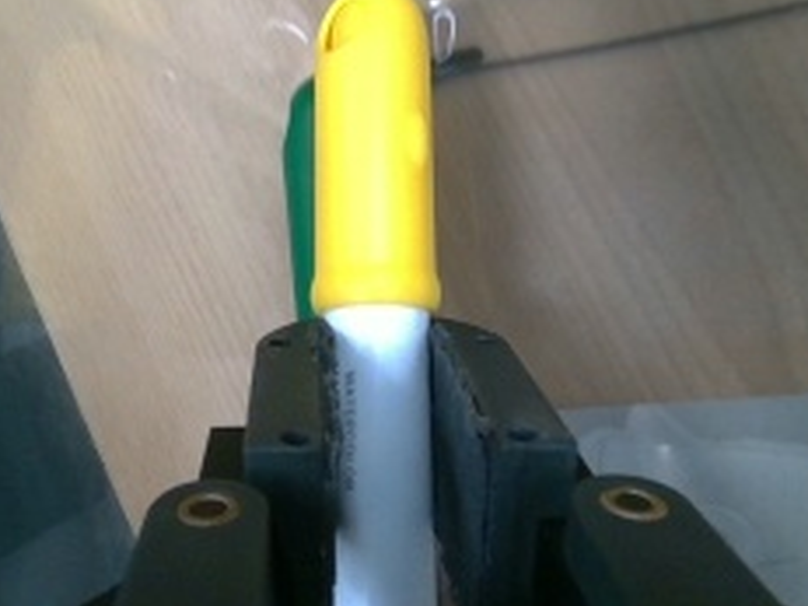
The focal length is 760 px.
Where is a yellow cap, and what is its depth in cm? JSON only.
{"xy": [372, 113], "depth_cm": 9.9}
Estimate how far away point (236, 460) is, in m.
0.085
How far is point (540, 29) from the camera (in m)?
0.132
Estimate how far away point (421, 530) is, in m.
0.094
